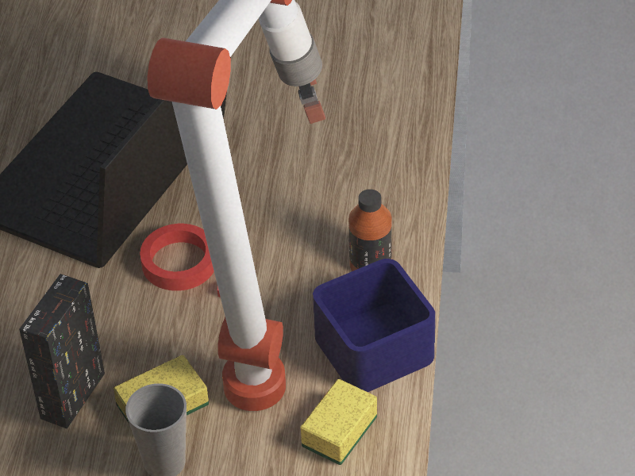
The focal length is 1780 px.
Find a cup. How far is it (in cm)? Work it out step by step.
Position in the image: (159, 428)
Edge pixels: (132, 429), (185, 429)
Apparent size = 185 - 132 = 53 px
True size ≈ 6.4 cm
Depth = focal length * true size / apparent size = 1780 * 6.4 / 53 = 214.9 cm
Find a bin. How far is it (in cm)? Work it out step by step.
Position in the image: (374, 324)
Edge pixels: (321, 348), (427, 301)
Apparent size = sqrt((427 - 321)^2 + (348 - 301)^2) = 116 px
True size ≈ 15.6 cm
Depth = focal length * true size / apparent size = 1780 * 15.6 / 116 = 239.4 cm
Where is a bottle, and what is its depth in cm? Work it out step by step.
Position in the image: (369, 231)
Edge pixels: (348, 230), (391, 229)
Apparent size = sqrt((391 - 348)^2 + (230 - 229)^2) = 43 px
True size ≈ 5.7 cm
Depth = focal length * true size / apparent size = 1780 * 5.7 / 43 = 236.0 cm
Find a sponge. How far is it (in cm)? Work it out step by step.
Position in the image: (339, 421)
Edge pixels: (315, 452), (362, 389)
Apparent size = sqrt((362 - 315)^2 + (452 - 389)^2) = 79 px
True size ≈ 9.8 cm
Depth = focal length * true size / apparent size = 1780 * 9.8 / 79 = 220.8 cm
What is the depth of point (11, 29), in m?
2.784
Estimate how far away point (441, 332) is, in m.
3.539
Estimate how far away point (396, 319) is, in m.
2.351
